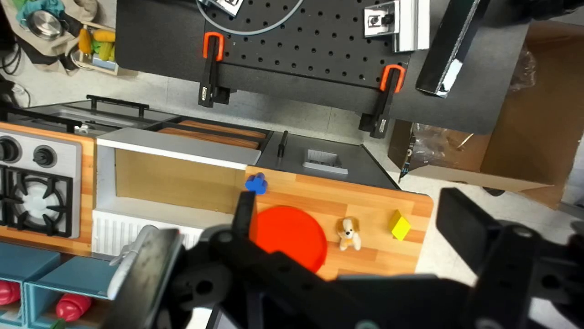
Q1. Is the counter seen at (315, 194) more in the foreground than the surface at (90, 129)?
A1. Yep.

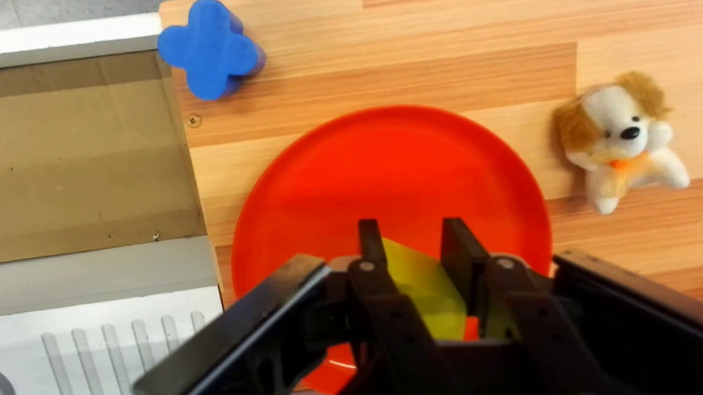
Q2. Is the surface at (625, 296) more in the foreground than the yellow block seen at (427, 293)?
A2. Yep.

